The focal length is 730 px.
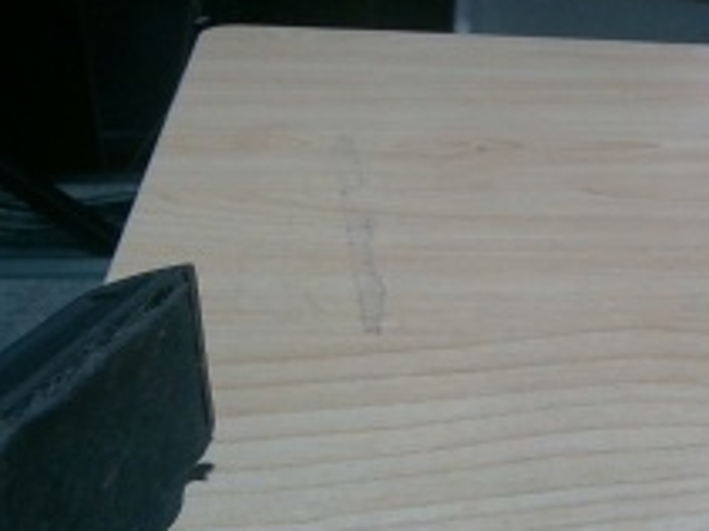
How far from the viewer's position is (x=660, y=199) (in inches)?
11.77

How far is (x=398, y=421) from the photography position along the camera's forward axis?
0.626 feet

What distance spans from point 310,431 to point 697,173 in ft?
0.774

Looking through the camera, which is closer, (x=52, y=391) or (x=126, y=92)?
(x=52, y=391)

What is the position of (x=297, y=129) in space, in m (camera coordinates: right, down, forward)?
(-0.025, -0.065, 0.361)

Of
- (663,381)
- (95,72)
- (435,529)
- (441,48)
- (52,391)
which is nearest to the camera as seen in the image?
(52,391)

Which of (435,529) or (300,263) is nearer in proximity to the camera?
(435,529)

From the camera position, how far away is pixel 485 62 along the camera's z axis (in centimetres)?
46.5

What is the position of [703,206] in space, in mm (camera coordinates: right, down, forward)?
(151, -26, 295)

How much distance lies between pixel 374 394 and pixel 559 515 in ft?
0.198

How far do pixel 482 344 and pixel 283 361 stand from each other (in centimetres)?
5.8

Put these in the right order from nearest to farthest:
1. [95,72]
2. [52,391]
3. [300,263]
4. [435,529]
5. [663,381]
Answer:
[52,391] < [435,529] < [663,381] < [300,263] < [95,72]

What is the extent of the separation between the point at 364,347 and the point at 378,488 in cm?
5.3

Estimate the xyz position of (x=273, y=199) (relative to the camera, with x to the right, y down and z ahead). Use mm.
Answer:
(-30, -25, 297)

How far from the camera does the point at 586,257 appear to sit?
0.260 meters

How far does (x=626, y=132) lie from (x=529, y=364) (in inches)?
8.09

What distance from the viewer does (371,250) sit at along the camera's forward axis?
264 millimetres

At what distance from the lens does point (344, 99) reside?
399mm

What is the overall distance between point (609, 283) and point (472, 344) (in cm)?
6.2

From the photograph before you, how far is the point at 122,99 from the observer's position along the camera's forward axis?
1286 millimetres

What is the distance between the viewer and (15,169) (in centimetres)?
122.0

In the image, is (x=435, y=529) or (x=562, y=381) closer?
(x=435, y=529)

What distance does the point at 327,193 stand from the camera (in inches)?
11.93
